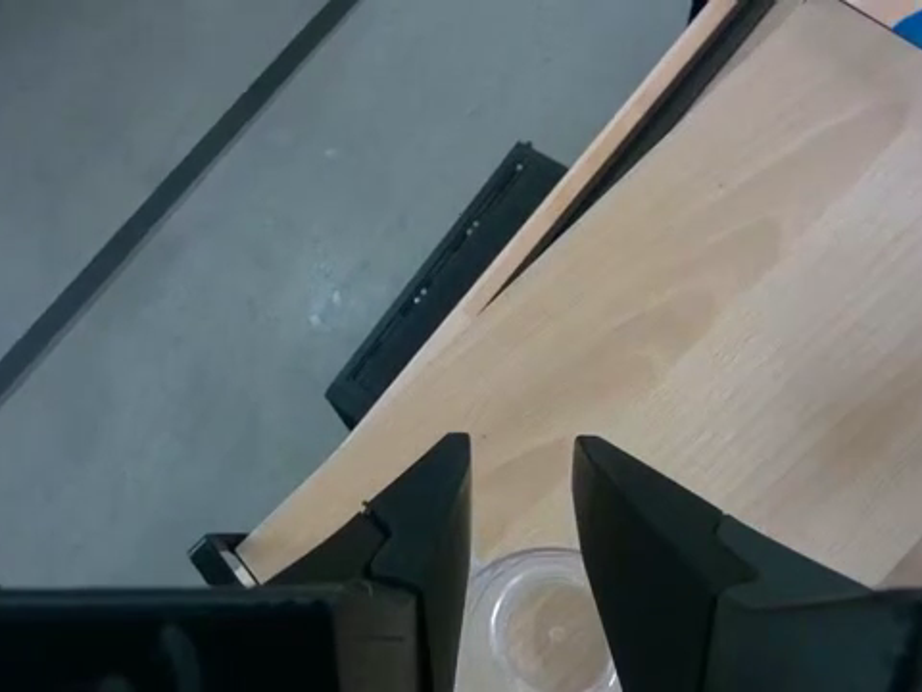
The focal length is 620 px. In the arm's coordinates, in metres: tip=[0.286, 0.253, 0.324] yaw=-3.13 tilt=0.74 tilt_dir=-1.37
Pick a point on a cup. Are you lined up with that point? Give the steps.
Cup: pixel (542, 616)
Going straight down, the gripper lands at: (560, 544)
Gap right in the picture ≈ -0.010 m
Gap up in the picture ≈ -0.032 m
Picture right, in the arm's axes = (cos(yaw), sin(yaw)) = (cos(-3.13), sin(-3.13)) = (-1.000, -0.012)
Picture up, in the arm's axes = (-sin(yaw), cos(yaw)) = (0.012, -1.000)
Move = gap right × picture right + gap up × picture up = -0.010 × (-1.000, -0.012) + (-0.032) × (0.012, -1.000) = (0.010, 0.032) m
Target = tip + move = (0.286, 0.253) + (0.010, 0.032) = (0.296, 0.285) m
Length of the move = √(0.010² + 0.032²) = 0.034 m
Lined up (within 0.02 m)? 0.034 ≥ 0.02, so no
